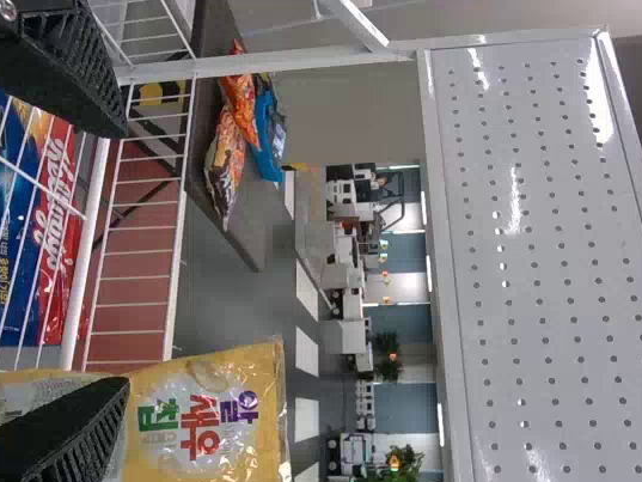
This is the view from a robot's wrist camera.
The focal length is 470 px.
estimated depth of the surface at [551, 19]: 184.6 cm.
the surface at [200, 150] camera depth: 124.3 cm.
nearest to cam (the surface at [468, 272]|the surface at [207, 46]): The surface at [468, 272].
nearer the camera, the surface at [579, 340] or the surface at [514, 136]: The surface at [579, 340].
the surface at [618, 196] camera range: 41.1 cm.
